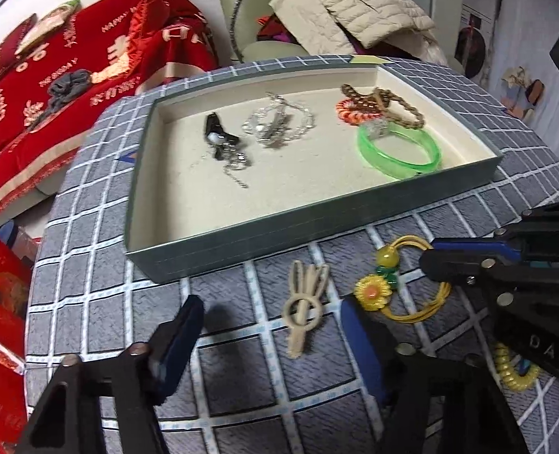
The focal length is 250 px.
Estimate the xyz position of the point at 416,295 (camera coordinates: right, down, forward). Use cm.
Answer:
(7.8, 3.8, 12.4)

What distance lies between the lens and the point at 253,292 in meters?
0.133

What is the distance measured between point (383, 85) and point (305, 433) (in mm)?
368

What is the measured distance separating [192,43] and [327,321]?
0.903 m

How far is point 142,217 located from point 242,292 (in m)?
0.079

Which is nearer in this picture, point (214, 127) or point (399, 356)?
point (399, 356)

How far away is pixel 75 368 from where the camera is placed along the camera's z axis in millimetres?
50

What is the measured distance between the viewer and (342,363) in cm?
10.7

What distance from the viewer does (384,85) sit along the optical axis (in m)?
0.278

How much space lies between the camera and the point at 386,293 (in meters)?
0.119

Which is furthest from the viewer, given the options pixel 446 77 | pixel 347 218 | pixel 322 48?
pixel 322 48

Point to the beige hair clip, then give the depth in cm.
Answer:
[303, 314], 12.1 cm

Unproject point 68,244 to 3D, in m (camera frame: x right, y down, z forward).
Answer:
(-0.180, 0.013, 0.158)

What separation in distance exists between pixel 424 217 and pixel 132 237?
187mm

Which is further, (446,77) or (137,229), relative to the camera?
(446,77)

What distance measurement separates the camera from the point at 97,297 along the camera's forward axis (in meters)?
0.131

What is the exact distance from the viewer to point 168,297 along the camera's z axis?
132 millimetres

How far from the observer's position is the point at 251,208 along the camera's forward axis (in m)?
0.165
